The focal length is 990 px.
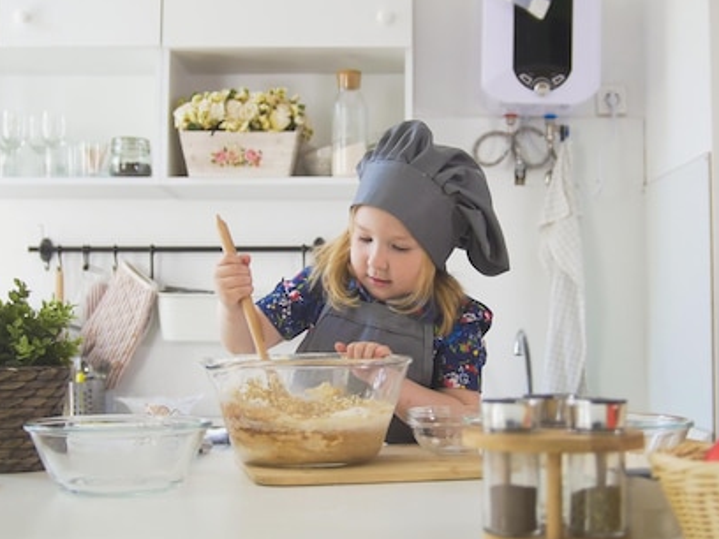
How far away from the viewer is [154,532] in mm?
756

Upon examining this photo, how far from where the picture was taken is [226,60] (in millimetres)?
2418

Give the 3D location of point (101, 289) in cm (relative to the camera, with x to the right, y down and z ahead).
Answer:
(-65, 5, 251)

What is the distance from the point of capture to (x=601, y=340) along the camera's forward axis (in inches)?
98.2

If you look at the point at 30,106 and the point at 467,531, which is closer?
the point at 467,531

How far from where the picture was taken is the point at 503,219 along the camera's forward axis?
2507 millimetres

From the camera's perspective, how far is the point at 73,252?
2545 mm

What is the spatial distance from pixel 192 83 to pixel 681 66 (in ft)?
3.94

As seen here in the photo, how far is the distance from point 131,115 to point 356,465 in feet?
5.67

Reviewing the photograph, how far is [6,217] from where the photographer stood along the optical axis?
256 cm

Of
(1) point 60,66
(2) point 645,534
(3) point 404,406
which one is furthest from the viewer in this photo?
(1) point 60,66

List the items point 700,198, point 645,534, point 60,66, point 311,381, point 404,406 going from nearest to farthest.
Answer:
point 645,534
point 311,381
point 404,406
point 700,198
point 60,66

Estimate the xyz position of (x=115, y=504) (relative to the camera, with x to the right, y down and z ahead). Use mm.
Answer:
(-217, 209, 880)

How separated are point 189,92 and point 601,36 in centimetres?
106

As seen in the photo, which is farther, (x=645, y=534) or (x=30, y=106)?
(x=30, y=106)

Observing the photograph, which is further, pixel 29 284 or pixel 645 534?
pixel 29 284

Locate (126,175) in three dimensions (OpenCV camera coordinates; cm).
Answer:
(-55, -22, 236)

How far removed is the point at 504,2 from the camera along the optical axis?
2317 millimetres

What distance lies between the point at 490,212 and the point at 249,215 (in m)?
1.11

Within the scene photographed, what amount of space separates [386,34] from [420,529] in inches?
66.9

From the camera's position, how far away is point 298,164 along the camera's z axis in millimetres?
2372

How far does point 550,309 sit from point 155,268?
1.00 m

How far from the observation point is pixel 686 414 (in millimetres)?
2192
